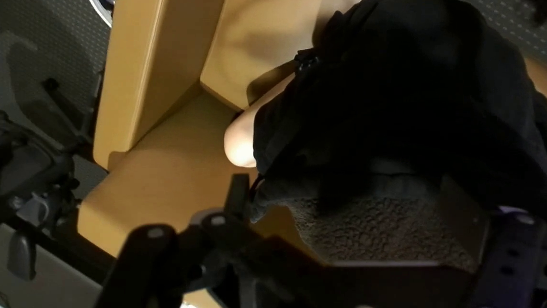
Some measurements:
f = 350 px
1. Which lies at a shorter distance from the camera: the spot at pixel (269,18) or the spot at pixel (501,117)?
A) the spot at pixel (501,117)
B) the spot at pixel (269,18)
A
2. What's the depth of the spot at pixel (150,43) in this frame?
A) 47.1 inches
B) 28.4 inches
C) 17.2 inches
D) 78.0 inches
B
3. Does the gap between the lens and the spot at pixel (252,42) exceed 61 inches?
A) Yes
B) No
B
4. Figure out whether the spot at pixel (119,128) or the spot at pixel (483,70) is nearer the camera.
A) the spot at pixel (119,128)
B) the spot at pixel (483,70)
B
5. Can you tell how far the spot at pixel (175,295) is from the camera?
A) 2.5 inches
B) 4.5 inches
B
